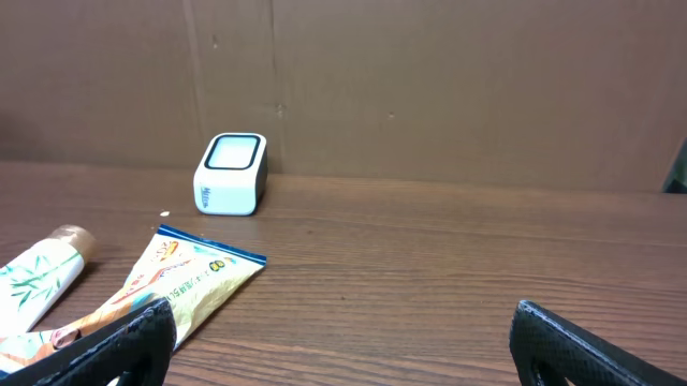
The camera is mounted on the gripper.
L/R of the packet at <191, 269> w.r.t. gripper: left
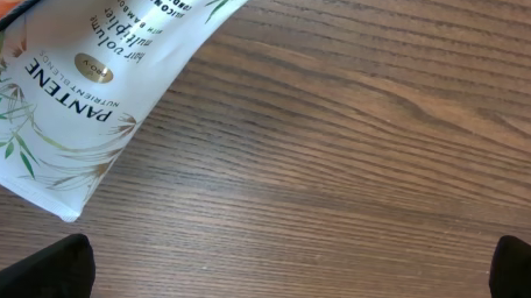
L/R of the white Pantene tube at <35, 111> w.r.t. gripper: left
